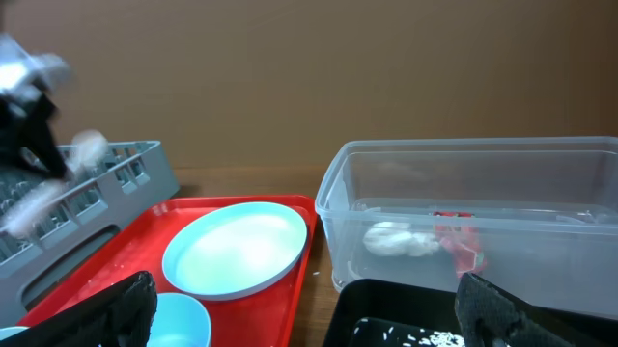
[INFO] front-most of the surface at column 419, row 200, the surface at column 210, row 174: surface at column 419, row 200
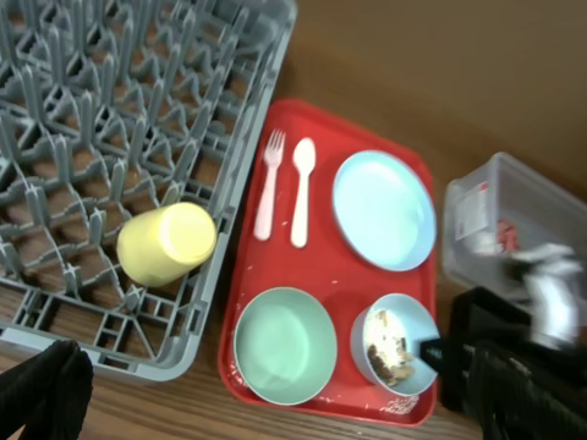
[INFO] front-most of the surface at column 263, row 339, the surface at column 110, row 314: surface at column 110, row 314
